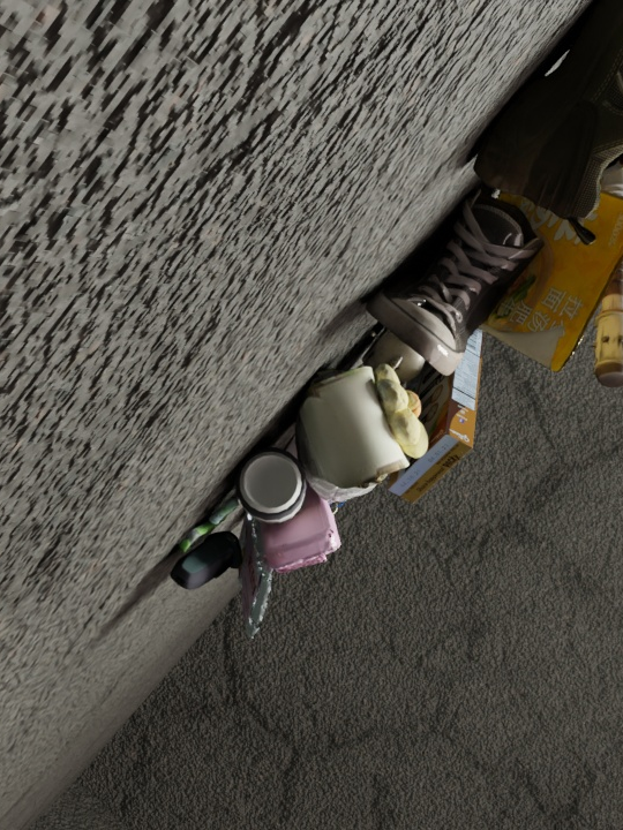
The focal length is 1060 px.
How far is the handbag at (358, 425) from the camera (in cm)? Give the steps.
Opposite edges: (321, 379), (367, 493)
Real size parallel to the image plane ≈ 11.8 cm
Size in the image = √((367 − 321)² + (493 − 379)²) = 123 px
Distance = focal length × real size ÷ size in the image = 1060 × 11.8 ÷ 123 = 101.7 cm
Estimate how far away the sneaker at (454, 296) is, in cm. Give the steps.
Opposite edges: (518, 209), (405, 344)
Real size parallel to the image plane ≈ 14.9 cm
Size in the image = √((518 − 405)² + (344 − 209)²) = 176 px
Distance = focal length × real size ÷ size in the image = 1060 × 14.9 ÷ 176 = 89.7 cm
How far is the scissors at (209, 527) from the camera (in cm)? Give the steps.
Opposite edges: (179, 550), (237, 498)
Real size parallel to the image plane ≈ 8.0 cm
Size in the image = √((237 − 179)² + (550 − 498)²) = 78 px
Distance = focal length × real size ÷ size in the image = 1060 × 8.0 ÷ 78 = 108.7 cm
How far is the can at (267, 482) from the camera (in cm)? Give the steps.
Opposite edges: (271, 449), (271, 523)
Real size parallel to the image plane ≈ 7.0 cm
Size in the image = 523 − 449 = 74 px
Distance = focal length × real size ÷ size in the image = 1060 × 7.0 ÷ 74 = 100.3 cm
